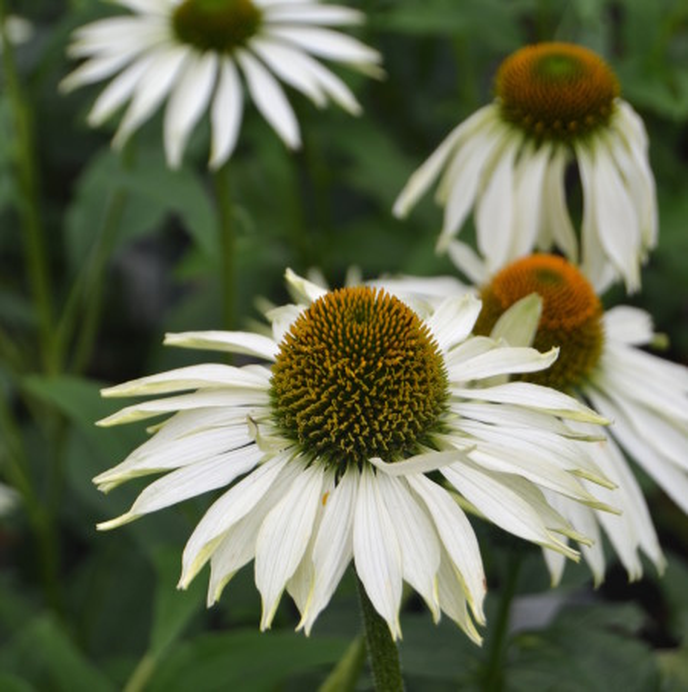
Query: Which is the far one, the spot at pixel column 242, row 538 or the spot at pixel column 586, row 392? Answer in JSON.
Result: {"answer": "spot at pixel column 586, row 392"}
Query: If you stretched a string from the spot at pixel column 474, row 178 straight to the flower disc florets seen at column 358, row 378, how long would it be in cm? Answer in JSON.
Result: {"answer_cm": 10.8}
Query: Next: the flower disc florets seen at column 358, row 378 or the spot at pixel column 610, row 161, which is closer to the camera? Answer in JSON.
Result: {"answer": "flower disc florets seen at column 358, row 378"}
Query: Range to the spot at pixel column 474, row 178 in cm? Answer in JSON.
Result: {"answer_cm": 39.2}
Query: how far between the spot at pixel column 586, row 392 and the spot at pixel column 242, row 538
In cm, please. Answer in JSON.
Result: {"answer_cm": 9.8}
